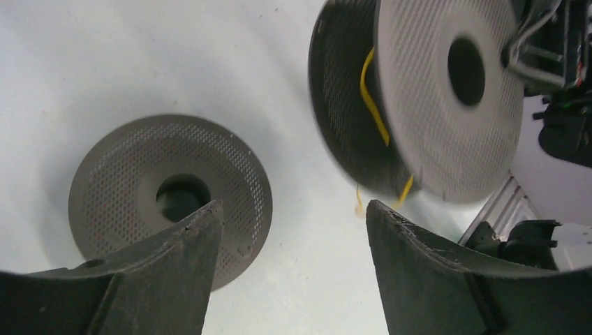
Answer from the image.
I'd like to know which is nearer the camera: pixel (x=241, y=204) or pixel (x=329, y=309).
Answer:
Pixel (x=241, y=204)
Please tell me the depth of pixel (x=352, y=234) as seen from the camera. [centimetres]
Answer:
Approx. 47.5 cm
the depth at pixel (x=518, y=182) in centimetres?
Answer:
Approx. 74.5 cm
Compute the depth of pixel (x=244, y=277) in camera coordinates. [centimetres]
Answer:
Approx. 37.8 cm
Does the camera see pixel (x=385, y=70) at a greater distance than pixel (x=323, y=70)? Yes or no?
Answer:
No
Give the 3D distance separating pixel (x=329, y=309) and pixel (x=323, y=70). [centimetres]
Answer:
Approx. 33.1 cm
How far is pixel (x=352, y=234) located from pixel (x=241, y=204) in centimetres?
Answer:
Approx. 21.2 cm
